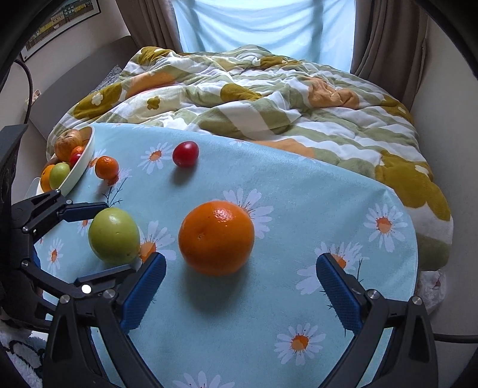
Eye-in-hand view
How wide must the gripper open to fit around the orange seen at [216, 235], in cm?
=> Roughly 5.4 cm
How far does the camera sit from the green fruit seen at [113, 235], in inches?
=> Roughly 5.0 in
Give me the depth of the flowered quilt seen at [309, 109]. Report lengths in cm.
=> Roughly 54.7 cm
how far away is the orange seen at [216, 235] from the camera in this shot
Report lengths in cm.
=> Roughly 11.8 cm
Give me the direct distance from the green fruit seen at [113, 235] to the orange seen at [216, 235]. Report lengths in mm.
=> Roughly 93 mm
